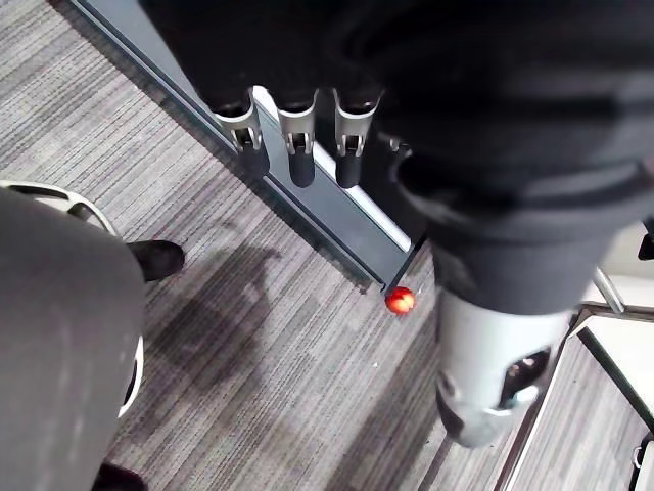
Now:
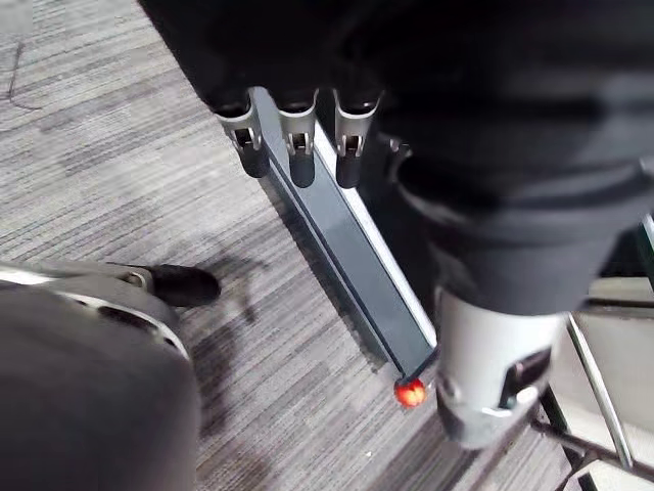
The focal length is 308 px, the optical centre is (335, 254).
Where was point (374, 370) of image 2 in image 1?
[363, 291]
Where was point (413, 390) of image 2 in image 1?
[402, 298]
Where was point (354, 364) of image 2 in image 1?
[341, 291]
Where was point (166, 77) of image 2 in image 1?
[54, 46]
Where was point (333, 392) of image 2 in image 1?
[328, 320]
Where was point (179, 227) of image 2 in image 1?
[122, 203]
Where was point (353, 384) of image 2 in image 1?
[345, 308]
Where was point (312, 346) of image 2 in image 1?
[295, 284]
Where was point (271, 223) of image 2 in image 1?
[218, 176]
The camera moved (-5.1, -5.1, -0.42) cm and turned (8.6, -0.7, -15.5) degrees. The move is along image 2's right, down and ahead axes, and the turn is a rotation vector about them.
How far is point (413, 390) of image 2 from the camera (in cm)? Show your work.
Match in image 1: (402, 298)
Lens distortion: small
Without the rotation = (402, 298) rotated by (-8.6, 0.7, 15.5) degrees = (387, 364)
Parallax in x = 387 - 413 = -26 px
Pixels from centre = 387 - 335 = 52 px
Depth = (focal length · move right - pixels from centre · move ahead) / parallax = (308 · (-5.1) - 52 · (-0.42)) / (-26) = (-1570.8 - (-21.84)) / (-26) = -1548.96 / (-26) = 59.6 cm
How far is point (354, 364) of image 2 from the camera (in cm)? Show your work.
Match in image 1: (341, 291)
Lens distortion: small
Without the rotation = (341, 291) rotated by (-8.6, 0.7, 15.5) degrees = (328, 339)
Parallax in x = 328 - 354 = -26 px
Pixels from centre = 328 - 335 = -7 px
Depth = (focal length · move right - pixels from centre · move ahead) / parallax = (308 · (-5.1) - (-7) · (-0.42)) / (-26) = (-1570.8 - 2.94) / (-26) = -1573.74 / (-26) = 60.5 cm
